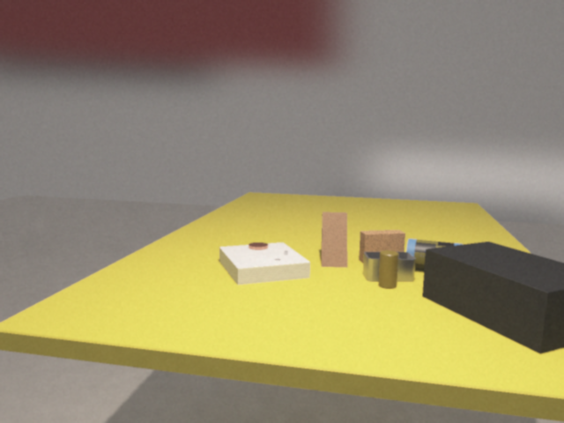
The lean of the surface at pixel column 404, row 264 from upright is 0 degrees.
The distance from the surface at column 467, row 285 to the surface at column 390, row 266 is 148mm.
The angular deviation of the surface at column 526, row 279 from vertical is 88 degrees.
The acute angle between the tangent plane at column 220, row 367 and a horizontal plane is 90 degrees.
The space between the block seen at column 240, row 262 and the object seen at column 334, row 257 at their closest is 48mm.
